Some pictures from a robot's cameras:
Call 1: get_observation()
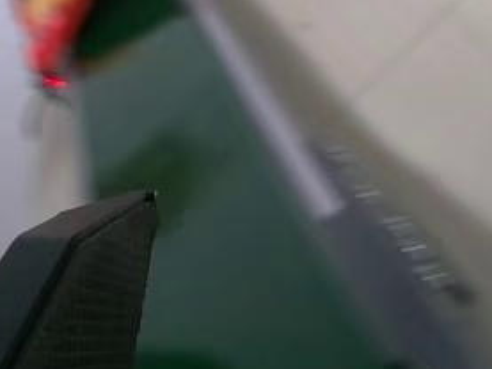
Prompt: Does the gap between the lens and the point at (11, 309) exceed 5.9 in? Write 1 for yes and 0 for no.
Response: 0

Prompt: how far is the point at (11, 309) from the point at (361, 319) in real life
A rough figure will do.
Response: Around 4 in

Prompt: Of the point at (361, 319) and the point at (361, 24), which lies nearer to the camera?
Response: The point at (361, 319)

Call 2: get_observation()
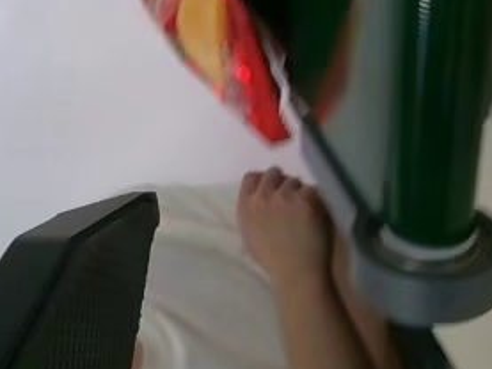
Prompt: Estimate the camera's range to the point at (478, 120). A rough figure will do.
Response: Around 6 in

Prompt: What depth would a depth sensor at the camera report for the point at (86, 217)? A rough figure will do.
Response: Around 3 in

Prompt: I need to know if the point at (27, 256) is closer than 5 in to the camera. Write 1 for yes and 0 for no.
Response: 1

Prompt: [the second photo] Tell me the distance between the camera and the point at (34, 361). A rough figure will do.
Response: Around 3 in

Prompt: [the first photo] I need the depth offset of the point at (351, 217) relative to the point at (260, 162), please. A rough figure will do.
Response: Around -2 in

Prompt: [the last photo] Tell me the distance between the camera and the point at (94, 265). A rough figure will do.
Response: Around 3 in

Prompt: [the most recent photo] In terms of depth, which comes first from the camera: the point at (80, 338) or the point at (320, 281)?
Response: The point at (80, 338)

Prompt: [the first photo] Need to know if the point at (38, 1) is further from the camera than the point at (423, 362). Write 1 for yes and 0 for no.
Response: 1

